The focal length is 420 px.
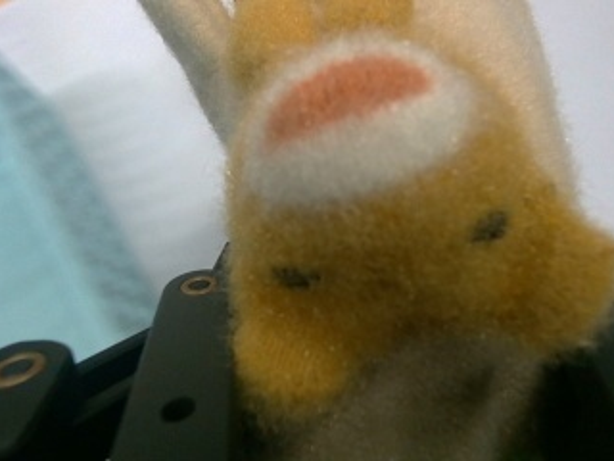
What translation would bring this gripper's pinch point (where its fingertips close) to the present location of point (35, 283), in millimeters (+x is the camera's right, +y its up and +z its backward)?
(-156, -25, -112)

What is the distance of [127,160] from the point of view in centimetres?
24.1

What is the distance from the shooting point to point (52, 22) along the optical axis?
0.272 m

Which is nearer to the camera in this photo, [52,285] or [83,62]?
[52,285]

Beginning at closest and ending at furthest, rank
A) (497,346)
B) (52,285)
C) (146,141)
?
(497,346) → (52,285) → (146,141)

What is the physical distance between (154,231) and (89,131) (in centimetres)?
7.4

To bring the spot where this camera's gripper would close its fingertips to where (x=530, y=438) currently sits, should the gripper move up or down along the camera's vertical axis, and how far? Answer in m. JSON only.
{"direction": "down", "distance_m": 0.032}

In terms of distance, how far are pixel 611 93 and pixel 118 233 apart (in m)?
0.291

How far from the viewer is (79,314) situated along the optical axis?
0.216m

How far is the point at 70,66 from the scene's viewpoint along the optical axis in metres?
0.261

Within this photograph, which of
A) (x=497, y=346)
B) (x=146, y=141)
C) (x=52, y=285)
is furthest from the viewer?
(x=146, y=141)

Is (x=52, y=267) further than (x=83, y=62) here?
No

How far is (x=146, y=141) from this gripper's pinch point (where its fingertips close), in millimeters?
180

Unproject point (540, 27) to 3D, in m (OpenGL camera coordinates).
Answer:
(0.145, 0.127, -0.247)

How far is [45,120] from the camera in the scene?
8.98 inches

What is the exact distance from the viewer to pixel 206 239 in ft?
0.738

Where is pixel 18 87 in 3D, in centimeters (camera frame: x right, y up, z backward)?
(-14.3, 7.1, -21.9)

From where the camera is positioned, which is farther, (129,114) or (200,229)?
(129,114)

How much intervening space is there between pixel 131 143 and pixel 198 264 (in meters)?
0.083

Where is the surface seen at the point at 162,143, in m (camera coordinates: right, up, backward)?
(-0.081, 0.049, -0.243)

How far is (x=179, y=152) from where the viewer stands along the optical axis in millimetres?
240

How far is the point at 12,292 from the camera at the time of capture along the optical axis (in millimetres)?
221

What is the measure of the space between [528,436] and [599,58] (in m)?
0.264

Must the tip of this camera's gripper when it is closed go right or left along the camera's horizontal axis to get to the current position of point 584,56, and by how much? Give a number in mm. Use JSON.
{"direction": "right", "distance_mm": 150}

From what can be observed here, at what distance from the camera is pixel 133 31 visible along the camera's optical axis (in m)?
0.267

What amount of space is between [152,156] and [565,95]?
242mm
